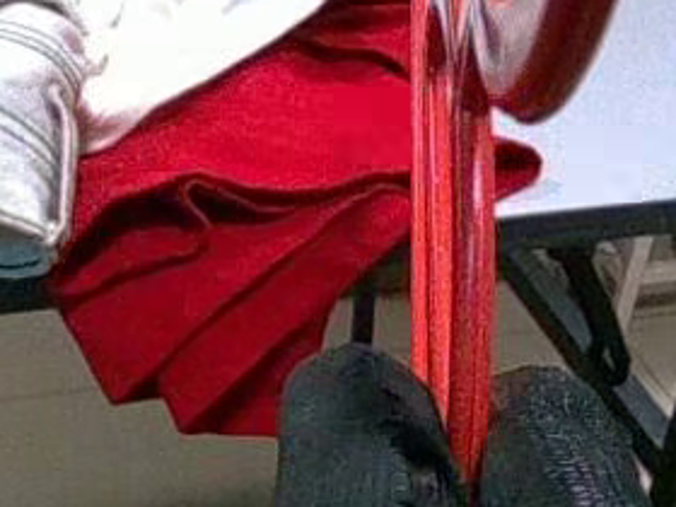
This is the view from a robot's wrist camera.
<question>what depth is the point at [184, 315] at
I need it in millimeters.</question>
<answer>Roughly 307 mm.</answer>
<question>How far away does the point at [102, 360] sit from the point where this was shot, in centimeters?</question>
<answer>Roughly 30.8 cm.</answer>
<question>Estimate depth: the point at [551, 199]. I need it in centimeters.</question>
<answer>Roughly 36.2 cm.</answer>
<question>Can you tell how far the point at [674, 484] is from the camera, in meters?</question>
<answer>Roughly 0.564 m.</answer>
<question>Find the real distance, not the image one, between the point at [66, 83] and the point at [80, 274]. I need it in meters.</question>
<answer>Roughly 0.061 m.</answer>
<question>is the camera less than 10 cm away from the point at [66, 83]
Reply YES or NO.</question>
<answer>NO.</answer>
